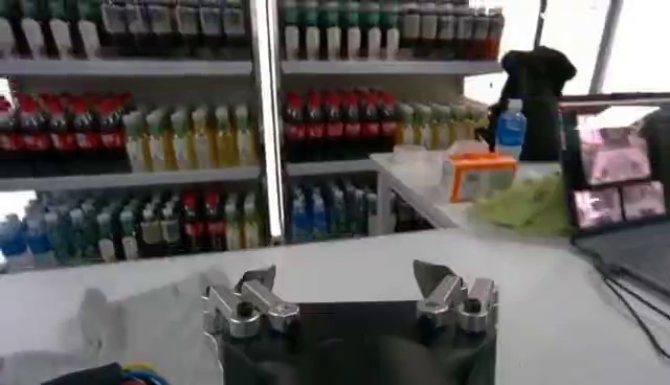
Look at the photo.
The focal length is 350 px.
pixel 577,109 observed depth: 57.7 centimetres
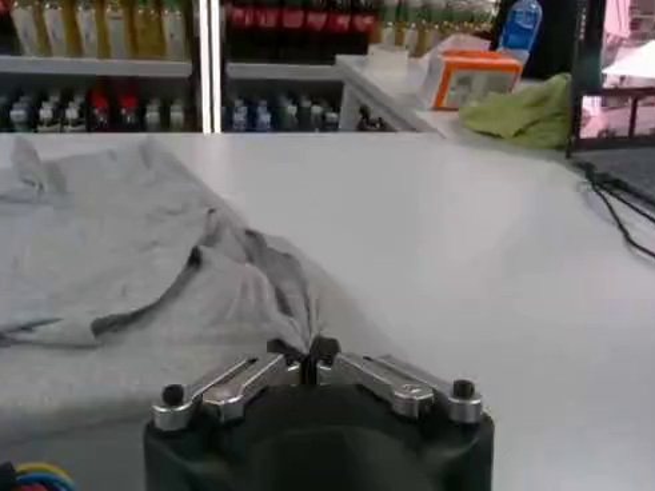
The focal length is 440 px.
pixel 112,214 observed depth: 38.1 centimetres
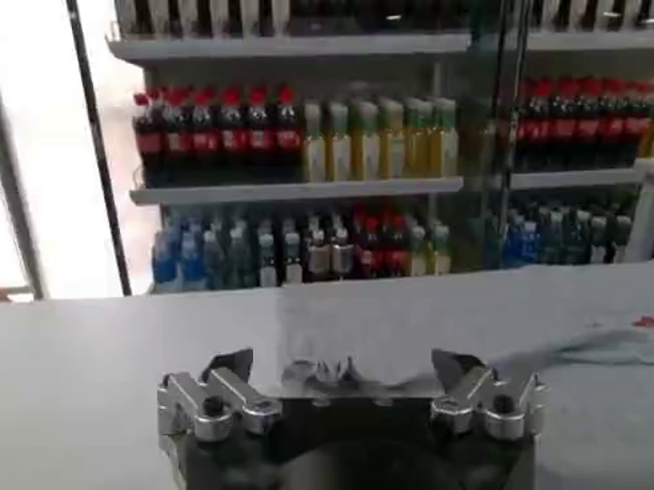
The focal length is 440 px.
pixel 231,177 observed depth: 115.9 centimetres
